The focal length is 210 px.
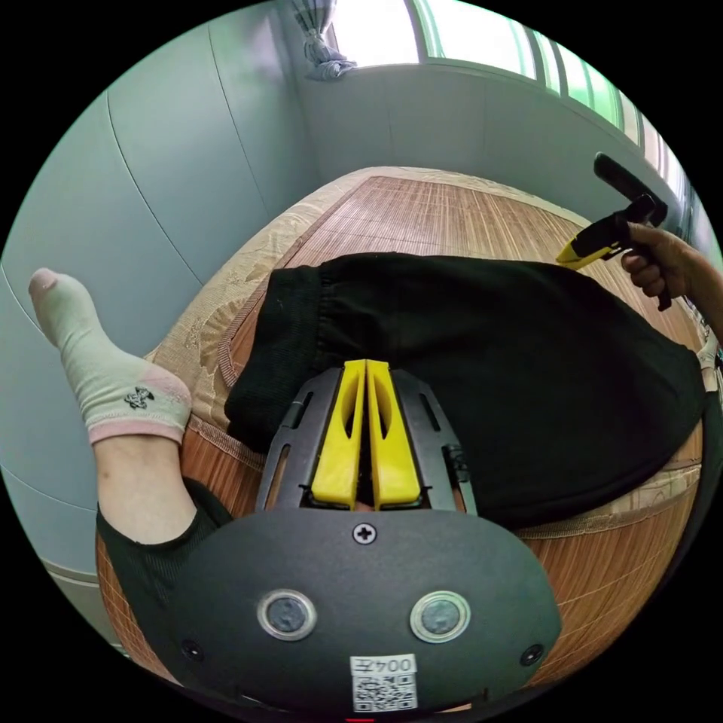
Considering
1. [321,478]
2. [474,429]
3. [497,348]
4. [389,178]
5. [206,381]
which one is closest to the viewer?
[321,478]

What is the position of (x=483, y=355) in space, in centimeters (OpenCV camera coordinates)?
(11.3, -1.2, 18.2)

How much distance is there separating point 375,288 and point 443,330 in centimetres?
8.1

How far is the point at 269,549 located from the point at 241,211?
1.44 m

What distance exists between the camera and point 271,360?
166mm

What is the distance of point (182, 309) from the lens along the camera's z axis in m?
0.78

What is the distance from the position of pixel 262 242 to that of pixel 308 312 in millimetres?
260

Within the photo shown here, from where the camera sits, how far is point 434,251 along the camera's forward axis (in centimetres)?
30.9

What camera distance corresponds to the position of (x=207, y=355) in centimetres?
23.0

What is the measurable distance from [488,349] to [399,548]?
192 millimetres

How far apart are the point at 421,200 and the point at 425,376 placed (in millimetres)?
505

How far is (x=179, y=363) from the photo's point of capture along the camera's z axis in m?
0.23

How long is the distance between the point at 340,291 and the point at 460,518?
8.13 inches

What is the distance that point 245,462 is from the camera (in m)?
0.18

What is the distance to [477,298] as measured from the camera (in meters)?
0.20

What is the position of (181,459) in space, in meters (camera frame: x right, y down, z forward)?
(-0.216, 0.109, 0.183)

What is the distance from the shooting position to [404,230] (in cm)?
34.6

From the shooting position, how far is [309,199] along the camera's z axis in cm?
42.1

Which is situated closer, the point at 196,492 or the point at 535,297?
the point at 196,492

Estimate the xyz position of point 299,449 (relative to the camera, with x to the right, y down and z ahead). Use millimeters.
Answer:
(-24, 30, 74)

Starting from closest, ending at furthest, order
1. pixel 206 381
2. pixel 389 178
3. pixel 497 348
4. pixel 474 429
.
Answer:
1. pixel 474 429
2. pixel 497 348
3. pixel 206 381
4. pixel 389 178

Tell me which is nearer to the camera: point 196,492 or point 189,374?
point 196,492
